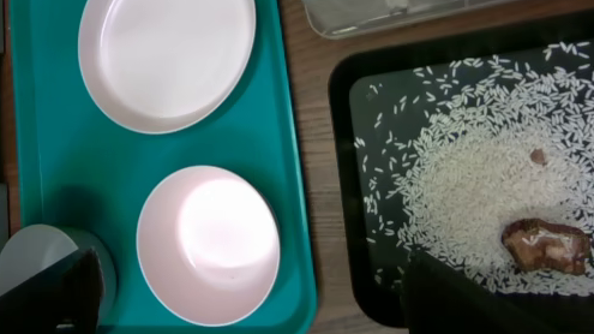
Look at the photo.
Relative to my fingers, the teal tray at (94, 165) is on my left.
Counting only the direction the gripper points, the teal tray at (94, 165) is ahead of the jaw tips by 27 cm.
The displacement from the fingertips to the white plate at (169, 13) in the end-effector frame is 8 cm left, 2 cm up and 31 cm forward.
Relative to where the gripper currently aims, the black tray at (582, 315) lies 21 cm right and 14 cm down.
Ignoring sideways offset, the black tray at (582, 315) is ahead of the fingertips along the gripper's axis by 11 cm.
